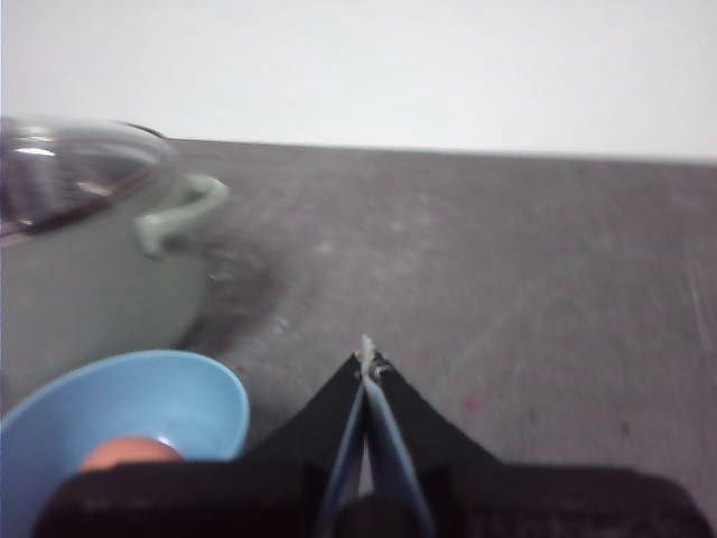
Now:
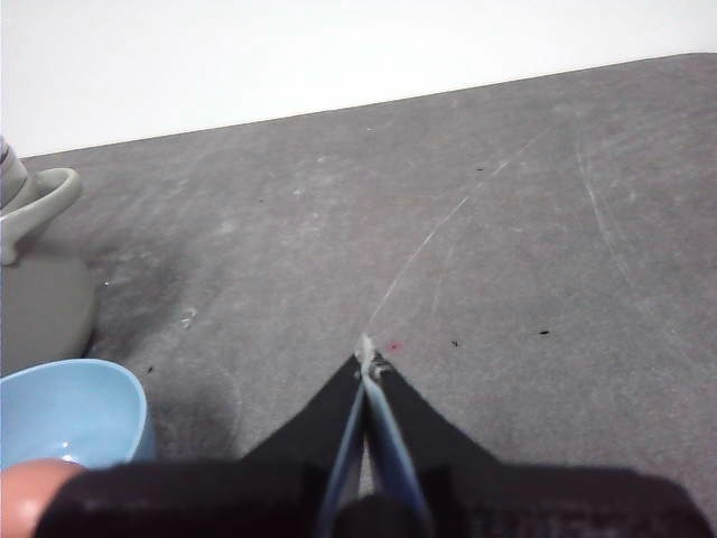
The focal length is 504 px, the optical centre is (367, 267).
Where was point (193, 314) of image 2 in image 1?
[284, 325]
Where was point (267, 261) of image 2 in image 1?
[358, 289]
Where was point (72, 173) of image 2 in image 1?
[219, 184]
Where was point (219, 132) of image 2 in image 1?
[330, 152]
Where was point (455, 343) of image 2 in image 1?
[531, 416]
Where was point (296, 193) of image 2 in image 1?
[394, 227]
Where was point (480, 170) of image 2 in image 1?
[581, 244]
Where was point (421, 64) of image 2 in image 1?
[538, 123]
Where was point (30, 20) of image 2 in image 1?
[188, 21]
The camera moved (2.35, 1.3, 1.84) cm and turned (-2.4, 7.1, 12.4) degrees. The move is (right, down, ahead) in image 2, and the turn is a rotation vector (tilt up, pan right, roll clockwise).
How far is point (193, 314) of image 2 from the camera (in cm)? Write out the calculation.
Same point in image 1: (284, 325)
Lens distortion: small
Corrected for the turn = (284, 325) rotated by (2.4, -7.1, -12.4) degrees = (232, 329)
Parallax in x = 232 − 193 = 39 px
Pixels from centre = 232 − 367 = -135 px
Depth = (focal length × move right − pixels from centre × move ahead) ÷ parallax = (504 × 2.35 − (-135) × 1.84) ÷ 39 = (1184.4 − (-248.4)) ÷ 39 = 1432.8 ÷ 39 = 36.7 cm
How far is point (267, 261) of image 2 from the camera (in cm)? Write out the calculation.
Same point in image 1: (358, 289)
Lens distortion: small
Corrected for the turn = (358, 289) rotated by (2.4, -7.1, -12.4) degrees = (298, 276)
Parallax in x = 298 − 267 = 31 px
Pixels from centre = 298 − 367 = -69 px
Depth = (focal length × move right − pixels from centre × move ahead) ÷ parallax = (504 × 2.35 − (-69) × 1.84) ÷ 31 = (1184.4 − (-126.96)) ÷ 31 = 1311.36 ÷ 31 = 42.3 cm
